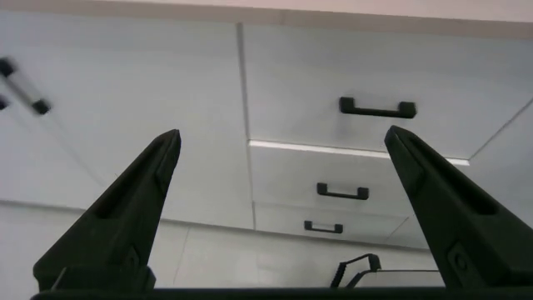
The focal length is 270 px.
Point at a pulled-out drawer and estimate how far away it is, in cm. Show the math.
Position in the image: (330, 224)
Endpoints: (256, 217), (393, 230)
Size in the image = sqrt((393 - 256)^2 + (230 - 217)^2) = 138 px
Actual size ≈ 35.5 cm
Depth = focal length * actual size / size in the image = 270 * 35.5 / 138 = 69.5 cm
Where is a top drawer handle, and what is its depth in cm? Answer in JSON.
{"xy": [405, 112], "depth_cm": 35.5}
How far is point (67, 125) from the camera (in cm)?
47.9
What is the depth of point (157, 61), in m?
0.346
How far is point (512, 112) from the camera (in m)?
0.352
